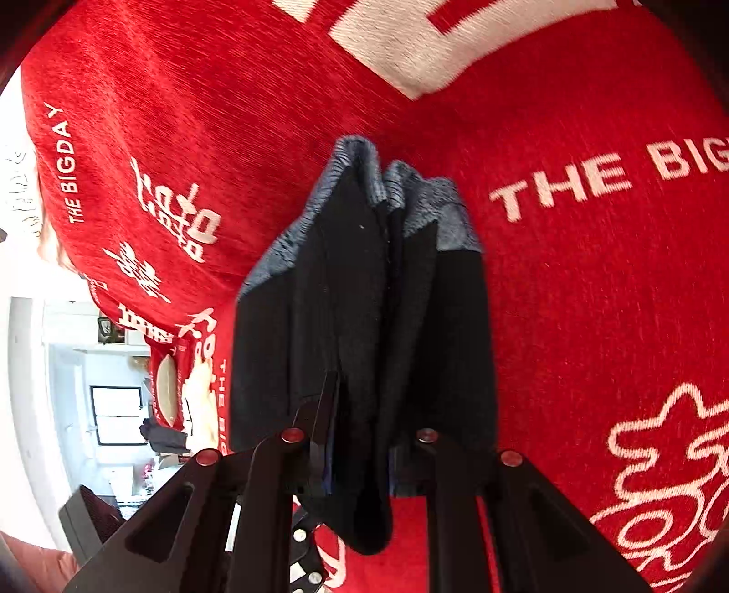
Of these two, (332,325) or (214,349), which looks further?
(214,349)

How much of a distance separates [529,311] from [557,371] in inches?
1.37

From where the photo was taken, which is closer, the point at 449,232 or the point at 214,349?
the point at 449,232

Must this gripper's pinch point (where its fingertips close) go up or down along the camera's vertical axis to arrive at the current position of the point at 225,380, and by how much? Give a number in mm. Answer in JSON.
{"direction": "down", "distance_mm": 104}

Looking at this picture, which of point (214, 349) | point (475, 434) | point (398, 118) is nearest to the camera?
point (475, 434)

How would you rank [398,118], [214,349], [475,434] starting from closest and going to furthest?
[475,434] → [398,118] → [214,349]

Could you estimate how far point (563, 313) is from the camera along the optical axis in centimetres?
11.0

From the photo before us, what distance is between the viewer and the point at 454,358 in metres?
0.113

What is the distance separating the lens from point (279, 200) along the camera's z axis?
0.219m

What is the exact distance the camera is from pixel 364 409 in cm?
10.2

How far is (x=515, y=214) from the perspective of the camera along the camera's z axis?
5.40 inches

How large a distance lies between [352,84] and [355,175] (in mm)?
57

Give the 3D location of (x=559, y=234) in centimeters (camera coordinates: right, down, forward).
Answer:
(10.5, -4.0, 11.5)

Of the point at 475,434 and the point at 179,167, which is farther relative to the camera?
the point at 179,167

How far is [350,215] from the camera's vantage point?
122 millimetres

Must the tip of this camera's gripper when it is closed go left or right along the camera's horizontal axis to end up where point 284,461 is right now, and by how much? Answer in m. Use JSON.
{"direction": "left", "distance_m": 0.021}

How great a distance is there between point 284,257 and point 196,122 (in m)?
0.129

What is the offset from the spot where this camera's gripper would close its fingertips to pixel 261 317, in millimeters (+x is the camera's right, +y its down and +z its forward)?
(-82, -31, 97)

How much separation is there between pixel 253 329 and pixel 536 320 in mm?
213

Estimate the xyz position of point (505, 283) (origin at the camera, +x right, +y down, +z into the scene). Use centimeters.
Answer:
(8.1, -1.5, 13.8)

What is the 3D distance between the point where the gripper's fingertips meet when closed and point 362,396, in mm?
26

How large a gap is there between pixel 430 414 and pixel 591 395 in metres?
0.079

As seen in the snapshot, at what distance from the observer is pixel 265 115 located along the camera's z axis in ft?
0.447

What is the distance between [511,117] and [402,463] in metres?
0.190

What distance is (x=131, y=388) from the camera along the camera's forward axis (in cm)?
263.1

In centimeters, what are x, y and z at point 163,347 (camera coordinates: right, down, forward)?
(-111.0, 20.7, 131.5)

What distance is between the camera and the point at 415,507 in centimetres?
15.0
